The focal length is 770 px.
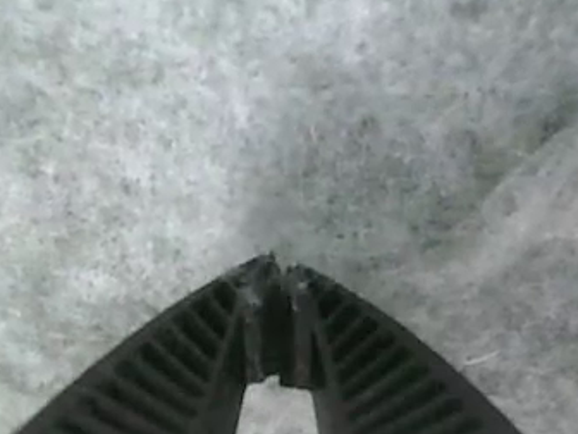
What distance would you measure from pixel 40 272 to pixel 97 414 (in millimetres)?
36

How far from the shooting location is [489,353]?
125 mm

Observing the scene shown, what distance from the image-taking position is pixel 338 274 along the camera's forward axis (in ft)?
0.402

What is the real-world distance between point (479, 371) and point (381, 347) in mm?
28

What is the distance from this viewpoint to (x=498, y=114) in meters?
0.113

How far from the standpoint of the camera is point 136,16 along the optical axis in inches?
4.33

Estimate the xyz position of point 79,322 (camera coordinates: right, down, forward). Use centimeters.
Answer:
(-3.3, 1.6, 12.6)

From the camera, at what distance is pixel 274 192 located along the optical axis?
0.118 m

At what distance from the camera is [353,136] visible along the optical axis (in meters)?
0.115

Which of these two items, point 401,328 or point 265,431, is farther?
point 265,431

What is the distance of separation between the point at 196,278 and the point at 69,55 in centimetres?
3.8

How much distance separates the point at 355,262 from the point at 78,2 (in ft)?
0.184

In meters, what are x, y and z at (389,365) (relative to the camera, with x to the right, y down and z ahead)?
(0.013, 0.019, 0.103)

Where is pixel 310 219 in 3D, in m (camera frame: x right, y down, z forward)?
(0.003, 0.000, 0.120)

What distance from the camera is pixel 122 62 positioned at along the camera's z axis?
11.2 centimetres

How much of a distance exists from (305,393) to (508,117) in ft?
0.179

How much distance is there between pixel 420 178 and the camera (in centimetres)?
11.7

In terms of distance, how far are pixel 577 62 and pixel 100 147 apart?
0.071 meters

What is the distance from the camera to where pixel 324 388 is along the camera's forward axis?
10.2 cm
